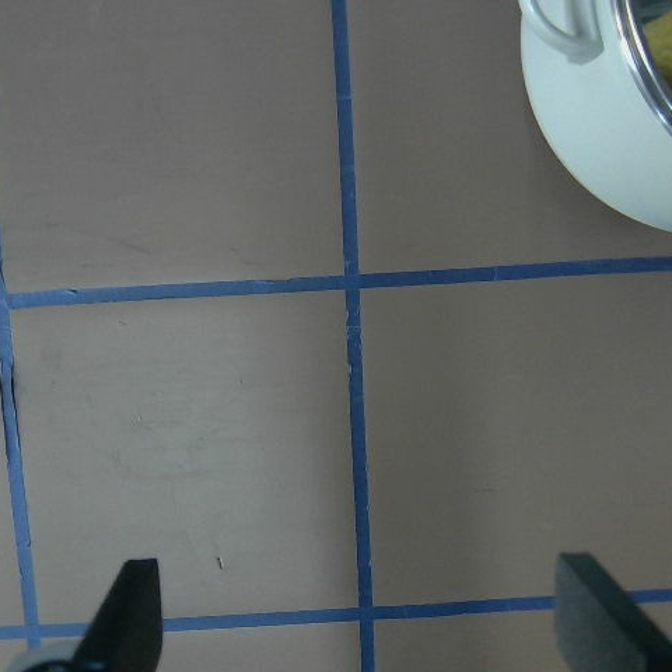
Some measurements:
### Q: lateral offset of the pot at (639, 97) from the end effector's fingertips.
A: right 14.5 cm
B: left 14.5 cm
A

### Measured only along the gripper's pointing direction, how far away from the fingertips is the pot at (639, 97)?
A: 15.7 cm
B: 57.5 cm
C: 110.1 cm
D: 30.1 cm
A

### Q: Based on the wrist camera image, which vertical direction must the end effector shift to point directly at the pot at (639, 97)?
A: down
B: up
B

